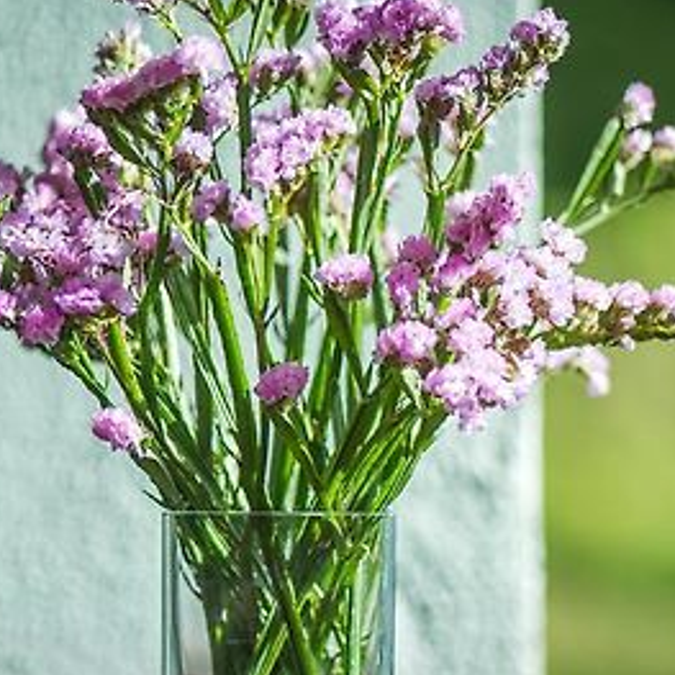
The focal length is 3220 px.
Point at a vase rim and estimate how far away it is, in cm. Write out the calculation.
Location: (278, 514)
Opposite edges: (162, 514), (393, 514)
Apparent size = 393 - 162 = 231 px
True size ≈ 8.7 cm
Depth = focal length · true size / apparent size = 3220 · 8.7 / 231 = 121.3 cm
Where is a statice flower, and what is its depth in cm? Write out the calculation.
Location: (494, 75)
Opposite edges: (422, 124), (565, 26)
Apparent size = √((565 - 422)² + (124 - 26)²) = 173 px
True size ≈ 6.2 cm
Depth = focal length · true size / apparent size = 3220 · 6.2 / 173 = 115.4 cm
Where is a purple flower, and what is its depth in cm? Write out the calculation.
Location: (388, 26)
Opposite edges: (319, 32), (460, 19)
Apparent size = √((460 - 319)² + (32 - 19)²) = 142 px
True size ≈ 5.0 cm
Depth = focal length · true size / apparent size = 3220 · 5.0 / 142 = 113.4 cm
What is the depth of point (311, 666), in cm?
119.9
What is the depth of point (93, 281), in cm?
114.3
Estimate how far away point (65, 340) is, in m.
1.166
